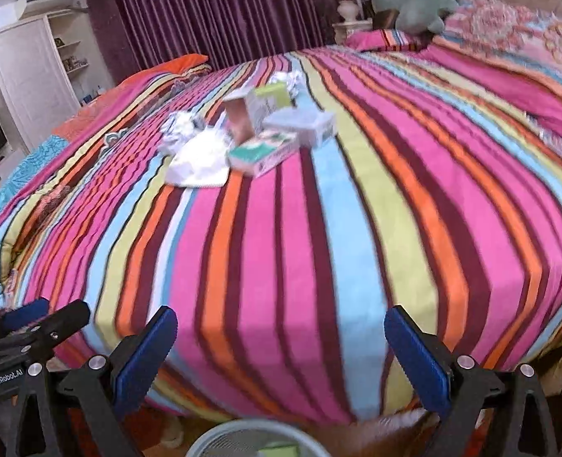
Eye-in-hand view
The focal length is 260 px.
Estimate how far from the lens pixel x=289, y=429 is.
That's 293 millimetres.
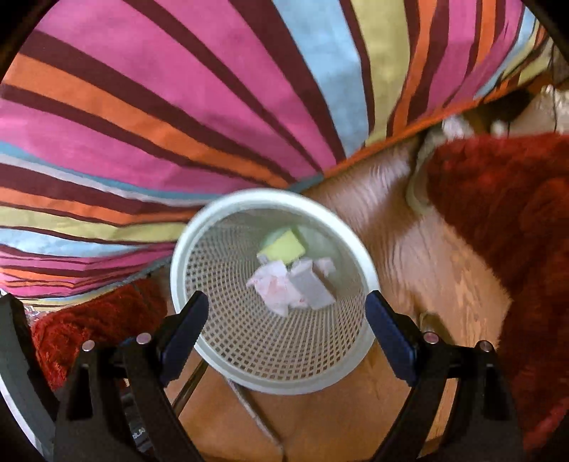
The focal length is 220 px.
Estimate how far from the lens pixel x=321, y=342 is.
That's 292 millimetres.
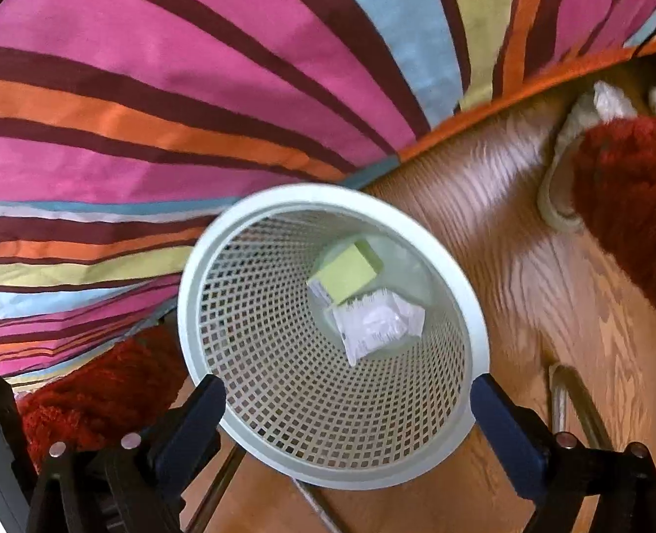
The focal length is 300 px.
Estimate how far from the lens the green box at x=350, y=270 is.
That's 362 millimetres.
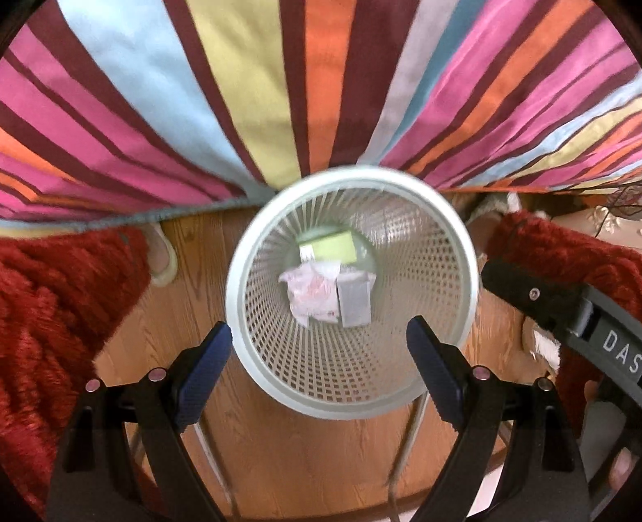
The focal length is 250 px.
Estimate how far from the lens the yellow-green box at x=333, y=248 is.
That's 385 millimetres.
